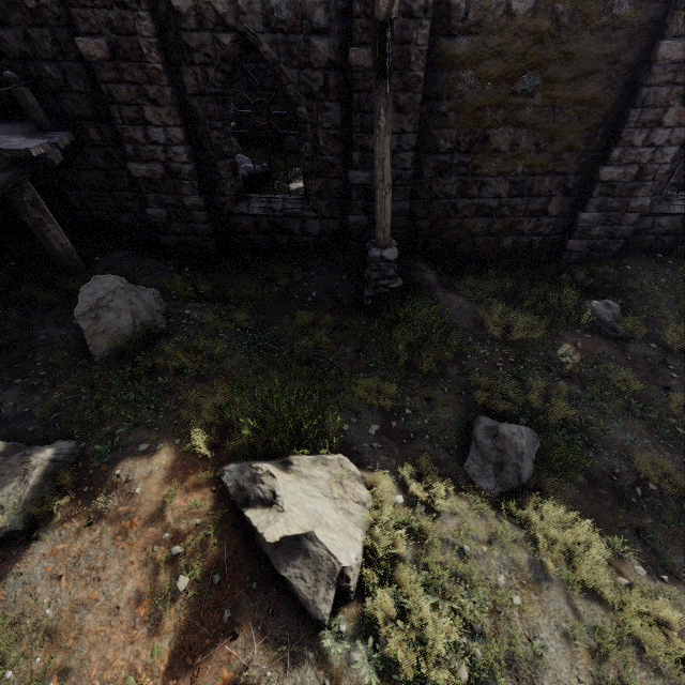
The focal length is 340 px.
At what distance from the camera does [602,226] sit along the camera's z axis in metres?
8.03

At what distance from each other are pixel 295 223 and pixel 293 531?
7.09m

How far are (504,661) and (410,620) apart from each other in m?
0.88

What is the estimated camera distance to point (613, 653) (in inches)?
124

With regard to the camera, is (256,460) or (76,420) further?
(76,420)

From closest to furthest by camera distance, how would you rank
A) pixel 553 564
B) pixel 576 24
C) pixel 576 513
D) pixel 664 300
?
pixel 553 564, pixel 576 513, pixel 576 24, pixel 664 300

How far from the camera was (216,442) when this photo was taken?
4426 mm

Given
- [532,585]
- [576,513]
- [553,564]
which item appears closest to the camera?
[532,585]

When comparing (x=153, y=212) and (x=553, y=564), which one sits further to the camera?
(x=153, y=212)

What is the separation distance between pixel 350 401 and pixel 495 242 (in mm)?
6031

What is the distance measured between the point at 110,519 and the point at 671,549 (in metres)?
6.79

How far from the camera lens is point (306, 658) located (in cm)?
302

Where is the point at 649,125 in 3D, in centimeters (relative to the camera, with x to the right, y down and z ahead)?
(595, -420, 664)

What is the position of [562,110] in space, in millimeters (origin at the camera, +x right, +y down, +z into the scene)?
(4357, -4591, 6785)

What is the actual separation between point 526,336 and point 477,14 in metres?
5.65

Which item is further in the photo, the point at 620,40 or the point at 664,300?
the point at 664,300

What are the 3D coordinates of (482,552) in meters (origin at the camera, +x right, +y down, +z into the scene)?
(1.55, 2.34, 3.81)

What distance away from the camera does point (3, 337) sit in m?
5.55

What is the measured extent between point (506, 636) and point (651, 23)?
9.47 meters

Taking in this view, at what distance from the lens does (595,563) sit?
386 cm

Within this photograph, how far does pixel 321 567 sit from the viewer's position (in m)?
3.15

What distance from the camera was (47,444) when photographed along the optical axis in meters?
4.46

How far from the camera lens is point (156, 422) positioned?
459 centimetres
